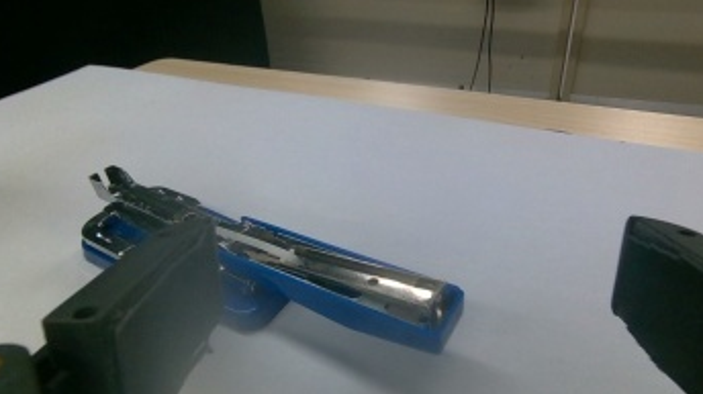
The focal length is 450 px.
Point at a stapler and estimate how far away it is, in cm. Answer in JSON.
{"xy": [389, 303], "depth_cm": 15.7}
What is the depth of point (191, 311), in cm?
7.8
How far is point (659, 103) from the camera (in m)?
1.28
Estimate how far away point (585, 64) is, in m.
1.30
